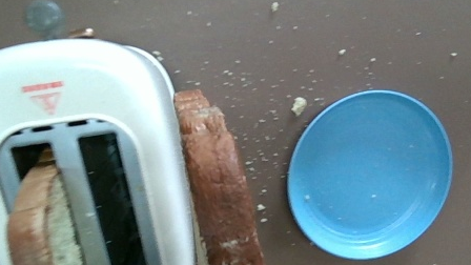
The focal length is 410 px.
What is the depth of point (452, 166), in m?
0.504
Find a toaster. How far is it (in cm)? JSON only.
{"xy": [90, 100], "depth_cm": 25.6}
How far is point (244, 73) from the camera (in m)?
0.428
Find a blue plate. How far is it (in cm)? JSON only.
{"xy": [370, 168], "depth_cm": 47.7}
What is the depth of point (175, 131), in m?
0.305
